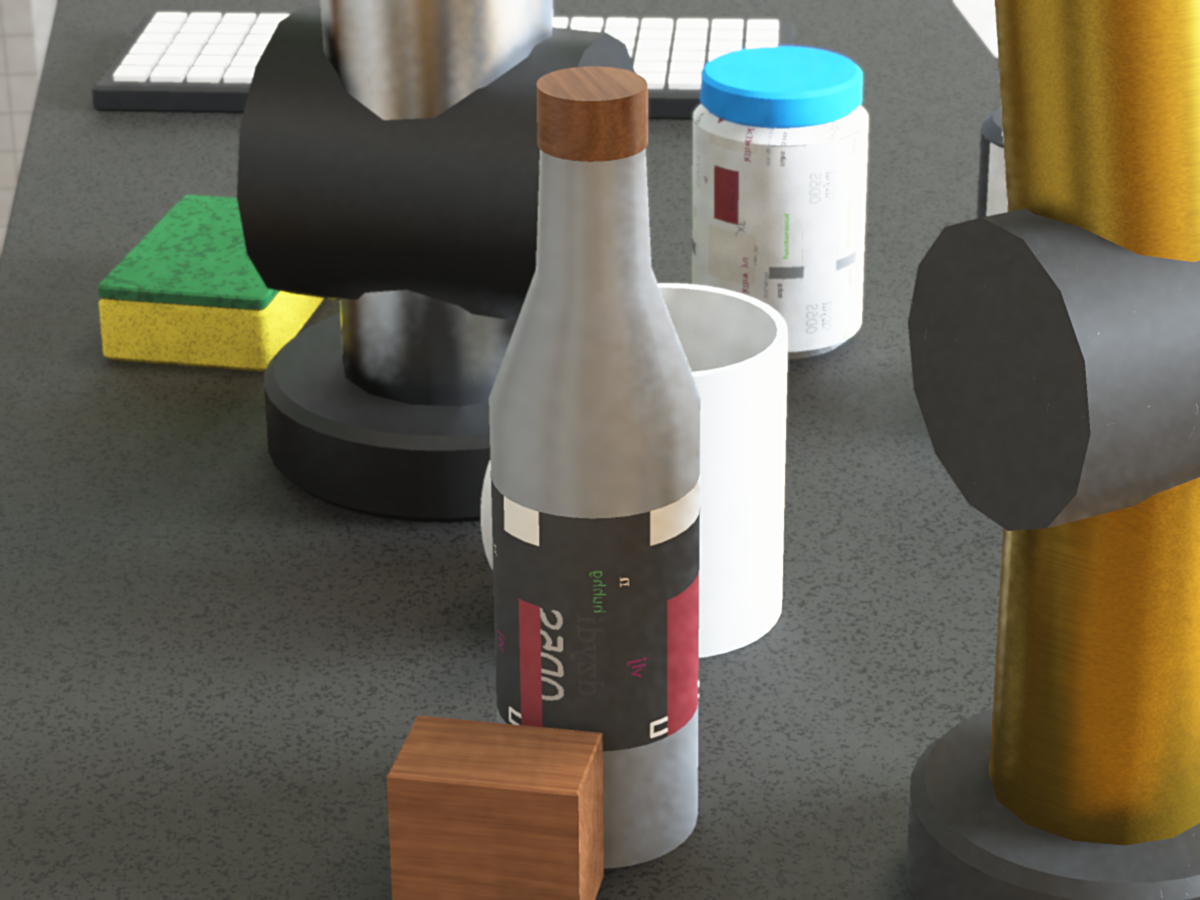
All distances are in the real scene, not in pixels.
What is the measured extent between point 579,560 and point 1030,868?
15.0 cm

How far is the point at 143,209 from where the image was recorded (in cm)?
136.2

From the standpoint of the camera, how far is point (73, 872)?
0.855m

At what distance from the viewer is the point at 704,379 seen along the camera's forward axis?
36.50 inches

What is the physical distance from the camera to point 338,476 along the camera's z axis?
1063 millimetres

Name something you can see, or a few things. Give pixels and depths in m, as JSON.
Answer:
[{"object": "bottle", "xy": [600, 476], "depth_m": 0.801}, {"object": "block", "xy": [496, 812], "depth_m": 0.808}]

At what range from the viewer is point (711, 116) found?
1169mm

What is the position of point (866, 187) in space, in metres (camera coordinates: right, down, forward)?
(0.127, -0.125, 1.382)

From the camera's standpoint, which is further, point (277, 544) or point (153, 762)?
point (277, 544)

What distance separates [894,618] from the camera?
0.993 metres

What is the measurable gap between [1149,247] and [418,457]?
1.240ft

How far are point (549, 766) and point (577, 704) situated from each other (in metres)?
0.026

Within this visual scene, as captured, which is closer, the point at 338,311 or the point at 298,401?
the point at 298,401

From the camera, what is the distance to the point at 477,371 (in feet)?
3.501

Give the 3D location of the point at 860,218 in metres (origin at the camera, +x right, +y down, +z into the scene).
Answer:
(0.106, -0.094, 1.187)

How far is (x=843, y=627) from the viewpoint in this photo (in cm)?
98.8

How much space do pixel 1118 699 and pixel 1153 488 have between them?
66mm

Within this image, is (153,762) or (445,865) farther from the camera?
(153,762)
